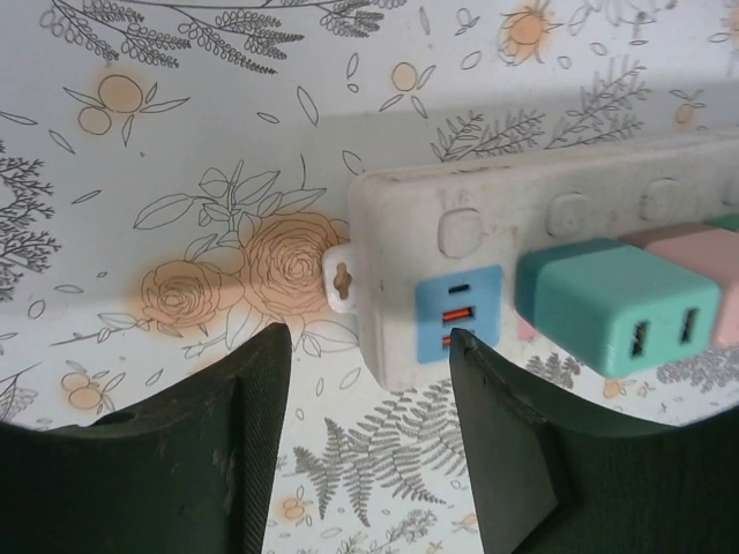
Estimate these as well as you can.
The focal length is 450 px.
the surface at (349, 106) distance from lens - 154 mm
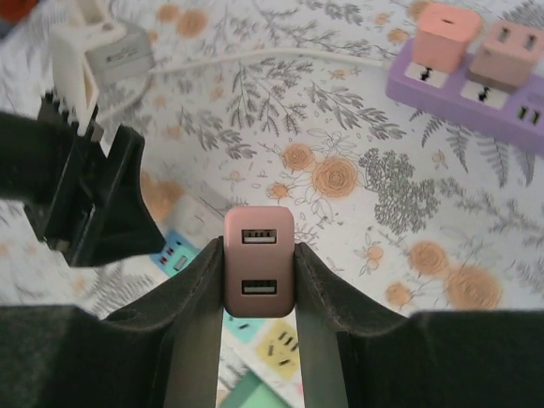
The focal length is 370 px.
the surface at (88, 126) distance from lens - 223 mm
